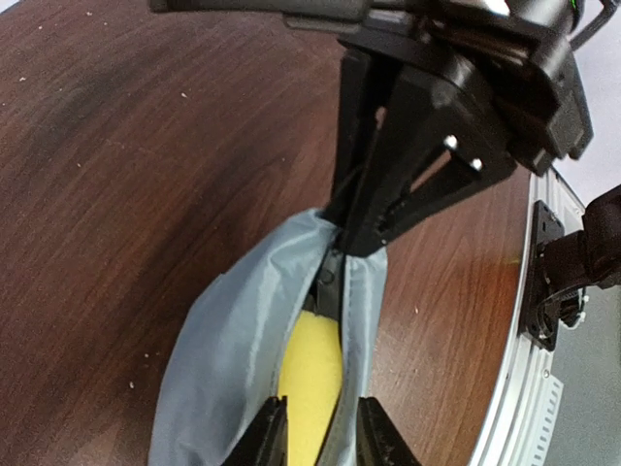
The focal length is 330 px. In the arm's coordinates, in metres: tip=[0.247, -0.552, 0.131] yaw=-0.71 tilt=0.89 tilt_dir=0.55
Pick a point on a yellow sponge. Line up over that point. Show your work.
Yellow sponge: at (311, 374)
Where the gripper would land: (296, 404)
Gap right in the picture ≈ 0.007 m
Gap up in the picture ≈ 0.012 m
Picture right, in the arm's axes = (cos(yaw), sin(yaw)) = (cos(-0.71), sin(-0.71)) = (0.758, -0.652)
Picture up, in the arm's axes = (-sin(yaw), cos(yaw)) = (0.652, 0.758)
Move = gap right × picture right + gap up × picture up = 0.007 × (0.758, -0.652) + 0.012 × (0.652, 0.758) = (0.013, 0.005) m
New position = tip + move = (0.247, -0.552) + (0.013, 0.005) = (0.260, -0.547) m
Distance to move = √(0.013² + 0.005²) = 0.014 m
Lined up to begin with (within 0.02 m)? 0.014 < 0.02, so yes
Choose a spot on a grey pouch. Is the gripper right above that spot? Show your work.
Grey pouch: at (223, 371)
Where the gripper would land: (296, 404)
Gap right in the picture ≈ -0.030 m
Gap up in the picture ≈ 0.011 m
Picture right, in the arm's axes = (cos(yaw), sin(yaw)) = (cos(-0.71), sin(-0.71)) = (0.758, -0.652)
Picture up, in the arm's axes = (-sin(yaw), cos(yaw)) = (0.652, 0.758)
Move = gap right × picture right + gap up × picture up = -0.030 × (0.758, -0.652) + 0.011 × (0.652, 0.758) = (-0.016, 0.028) m
New position = tip + move = (0.247, -0.552) + (-0.016, 0.028) = (0.231, -0.524) m
Distance to move = √((-0.016)² + 0.028²) = 0.032 m
Lined up (within 0.02 m)? 0.032 ≥ 0.02, so no
